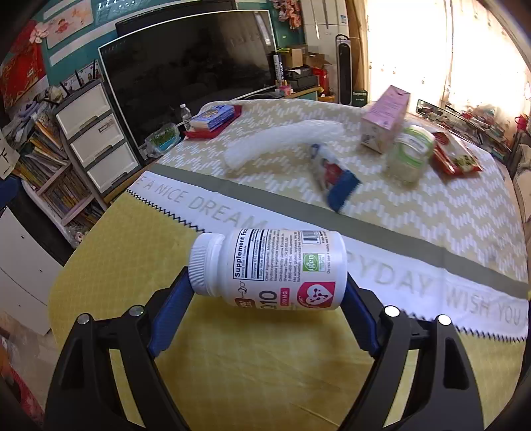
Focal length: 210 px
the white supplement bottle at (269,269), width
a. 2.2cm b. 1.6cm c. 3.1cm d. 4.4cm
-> d
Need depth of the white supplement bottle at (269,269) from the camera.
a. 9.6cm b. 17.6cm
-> a
